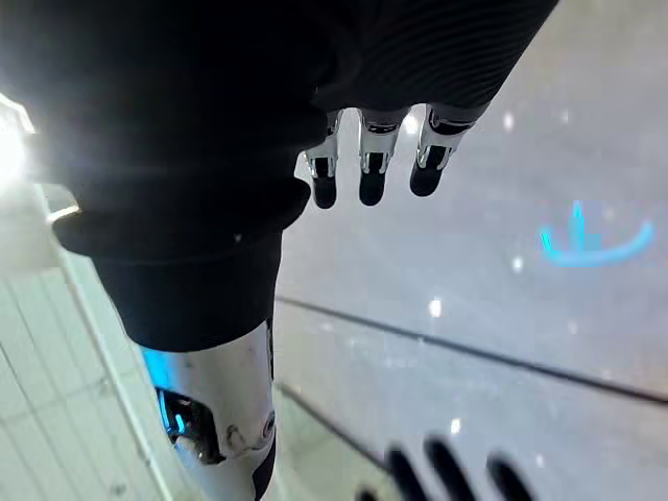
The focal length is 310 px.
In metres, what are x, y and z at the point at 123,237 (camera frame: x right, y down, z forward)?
(-0.031, -0.004, 0.049)

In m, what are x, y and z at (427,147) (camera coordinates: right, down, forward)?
(0.045, -0.050, 0.137)

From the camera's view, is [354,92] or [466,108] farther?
[466,108]

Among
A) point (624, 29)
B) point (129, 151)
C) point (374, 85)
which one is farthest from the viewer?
point (624, 29)

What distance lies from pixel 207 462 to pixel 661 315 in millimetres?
197

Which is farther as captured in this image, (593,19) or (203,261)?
(593,19)

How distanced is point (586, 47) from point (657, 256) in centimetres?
9.8

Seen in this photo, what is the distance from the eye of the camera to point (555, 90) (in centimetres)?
15.1

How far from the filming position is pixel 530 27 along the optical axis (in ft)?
0.206

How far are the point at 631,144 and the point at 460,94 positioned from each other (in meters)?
0.111

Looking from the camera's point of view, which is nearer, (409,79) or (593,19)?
(409,79)

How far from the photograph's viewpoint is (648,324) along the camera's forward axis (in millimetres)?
147

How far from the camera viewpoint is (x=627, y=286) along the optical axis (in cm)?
15.0

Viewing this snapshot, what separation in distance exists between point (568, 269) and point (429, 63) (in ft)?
0.506

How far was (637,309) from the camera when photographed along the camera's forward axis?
0.149 meters

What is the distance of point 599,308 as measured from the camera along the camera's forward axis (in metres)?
0.161

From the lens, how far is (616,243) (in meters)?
0.149

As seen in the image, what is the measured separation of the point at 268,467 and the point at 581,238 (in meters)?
0.177

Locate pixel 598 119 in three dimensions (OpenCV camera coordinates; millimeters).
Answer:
(124, -65, 141)

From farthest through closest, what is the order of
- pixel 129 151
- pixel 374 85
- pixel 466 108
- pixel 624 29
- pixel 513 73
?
pixel 513 73
pixel 624 29
pixel 466 108
pixel 374 85
pixel 129 151

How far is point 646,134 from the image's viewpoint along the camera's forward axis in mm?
129

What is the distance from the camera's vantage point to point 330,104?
0.071 m

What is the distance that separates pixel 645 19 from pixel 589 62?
0.023 metres
